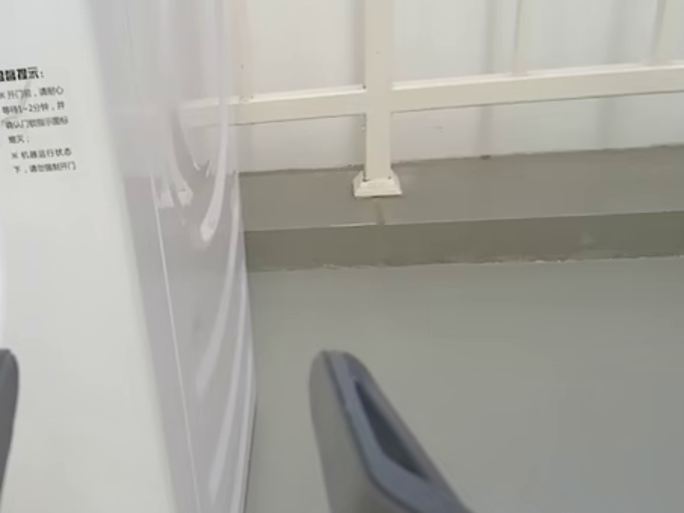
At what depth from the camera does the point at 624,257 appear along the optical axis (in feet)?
3.837

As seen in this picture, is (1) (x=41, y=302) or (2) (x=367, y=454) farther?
(1) (x=41, y=302)

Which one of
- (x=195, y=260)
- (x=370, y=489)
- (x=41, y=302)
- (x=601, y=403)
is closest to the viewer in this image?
(x=370, y=489)

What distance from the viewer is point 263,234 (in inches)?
43.31

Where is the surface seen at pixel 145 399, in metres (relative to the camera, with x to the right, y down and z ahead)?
(-0.094, 0.070, 0.353)

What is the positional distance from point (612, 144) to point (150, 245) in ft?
3.488

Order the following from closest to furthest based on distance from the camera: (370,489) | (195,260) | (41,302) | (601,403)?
1. (370,489)
2. (41,302)
3. (195,260)
4. (601,403)

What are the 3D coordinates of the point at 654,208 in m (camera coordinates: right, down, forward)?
(0.407, -0.065, 1.137)

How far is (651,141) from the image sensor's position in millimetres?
1274

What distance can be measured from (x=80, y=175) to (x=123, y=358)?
0.309 ft

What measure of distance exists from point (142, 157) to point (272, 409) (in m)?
0.576

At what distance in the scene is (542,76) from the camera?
3.735 feet

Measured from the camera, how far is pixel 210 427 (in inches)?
19.79

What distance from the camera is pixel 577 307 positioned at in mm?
1069

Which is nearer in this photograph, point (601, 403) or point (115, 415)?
point (115, 415)

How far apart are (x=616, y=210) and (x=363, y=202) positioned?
33.6cm

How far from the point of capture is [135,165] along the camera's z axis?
0.321m

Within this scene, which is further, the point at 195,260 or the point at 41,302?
the point at 195,260

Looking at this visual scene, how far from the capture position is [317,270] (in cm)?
115.5

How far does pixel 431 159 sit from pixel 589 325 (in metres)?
0.374

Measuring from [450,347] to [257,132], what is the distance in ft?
1.422

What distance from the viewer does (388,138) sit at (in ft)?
3.726

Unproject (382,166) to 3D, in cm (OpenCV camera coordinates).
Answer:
(5.5, -13.4, 115.4)
